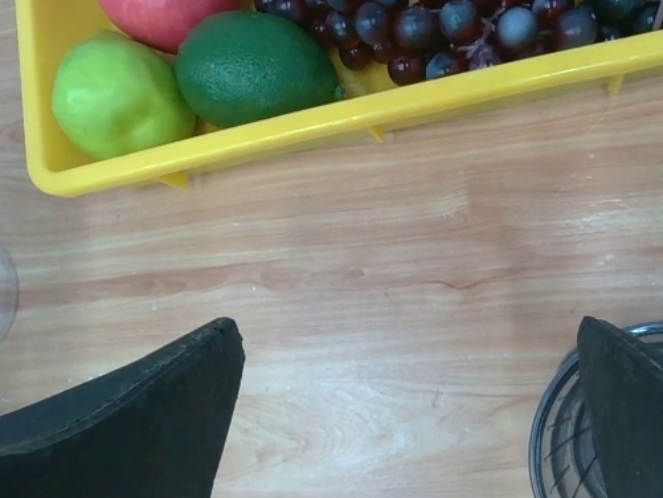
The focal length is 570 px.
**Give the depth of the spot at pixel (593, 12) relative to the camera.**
10 inches.

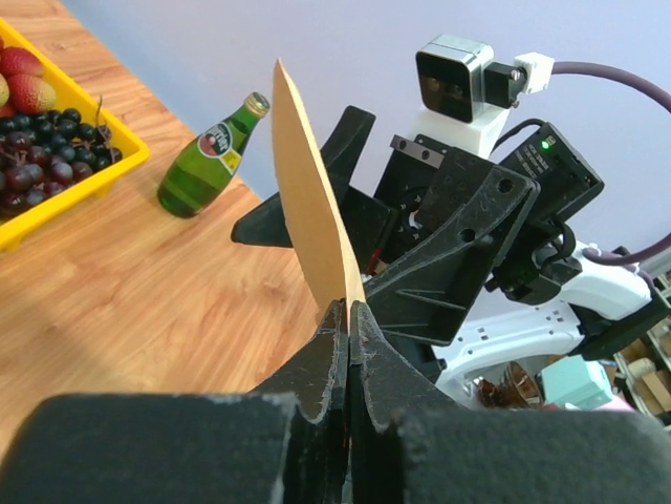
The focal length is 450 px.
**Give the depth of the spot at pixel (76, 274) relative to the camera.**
17 inches.

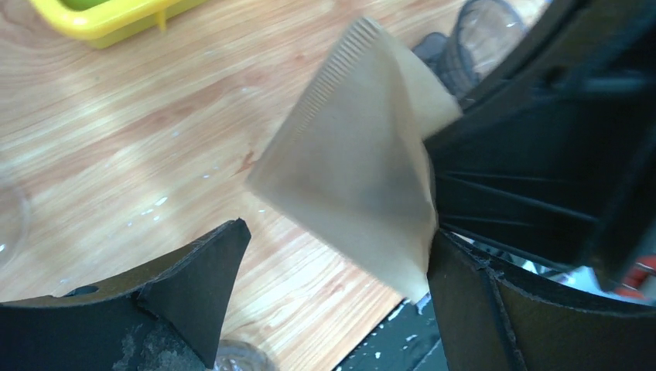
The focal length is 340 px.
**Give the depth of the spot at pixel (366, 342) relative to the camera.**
13 inches.

